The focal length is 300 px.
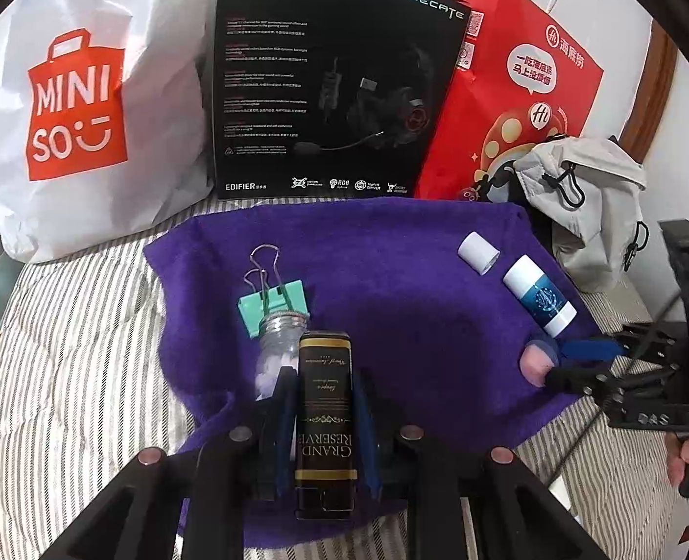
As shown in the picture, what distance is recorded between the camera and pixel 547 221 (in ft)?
1.039

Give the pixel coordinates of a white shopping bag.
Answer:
(84,121)

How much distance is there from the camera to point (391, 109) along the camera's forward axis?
24.1cm

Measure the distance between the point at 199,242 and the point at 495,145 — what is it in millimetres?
292

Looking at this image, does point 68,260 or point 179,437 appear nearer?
point 179,437

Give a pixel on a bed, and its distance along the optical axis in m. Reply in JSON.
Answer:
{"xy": [74, 352], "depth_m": 0.144}

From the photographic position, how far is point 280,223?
0.221 metres

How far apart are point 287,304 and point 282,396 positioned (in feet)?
0.310

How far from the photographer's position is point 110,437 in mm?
119

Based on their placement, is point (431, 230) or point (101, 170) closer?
point (101, 170)

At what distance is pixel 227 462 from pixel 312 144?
0.255 metres

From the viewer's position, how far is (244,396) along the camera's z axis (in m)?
0.143

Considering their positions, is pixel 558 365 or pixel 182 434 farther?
pixel 558 365

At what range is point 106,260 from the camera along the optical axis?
200mm

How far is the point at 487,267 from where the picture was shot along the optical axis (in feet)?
0.836

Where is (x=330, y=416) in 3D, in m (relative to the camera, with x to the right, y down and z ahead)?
(-0.005, 0.052, 0.106)

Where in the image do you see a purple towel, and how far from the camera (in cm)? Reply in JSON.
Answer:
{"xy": [401, 303], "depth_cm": 22.1}

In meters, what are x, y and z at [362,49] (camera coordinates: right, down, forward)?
(0.018, -0.188, 0.192)

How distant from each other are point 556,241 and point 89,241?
49.2 centimetres

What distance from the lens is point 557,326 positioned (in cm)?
21.3
